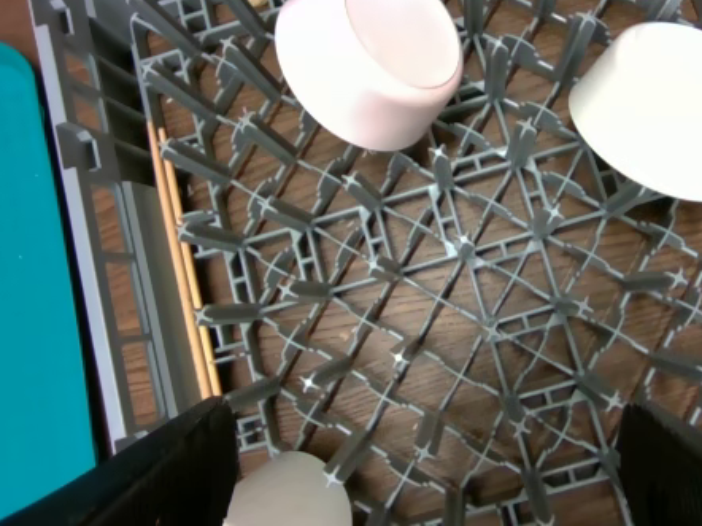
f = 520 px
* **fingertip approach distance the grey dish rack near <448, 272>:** 25.7 centimeters.
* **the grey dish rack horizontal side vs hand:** Right.
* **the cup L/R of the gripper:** Left.
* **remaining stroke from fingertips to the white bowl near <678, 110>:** 20.2 centimeters.
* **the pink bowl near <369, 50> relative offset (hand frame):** Left by 3.3 centimeters, then up by 4.8 centimeters, then forward by 22.2 centimeters.
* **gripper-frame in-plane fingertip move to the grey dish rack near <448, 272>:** Right by 1.3 centimeters, then down by 10.6 centimeters.
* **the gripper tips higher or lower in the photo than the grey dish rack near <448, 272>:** Lower.
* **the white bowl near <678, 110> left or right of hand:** Right.
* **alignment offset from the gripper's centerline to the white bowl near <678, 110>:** Right by 13.1 centimeters, then up by 2.0 centimeters.
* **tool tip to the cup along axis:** 13.0 centimeters.
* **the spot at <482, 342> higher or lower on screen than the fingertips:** Higher.
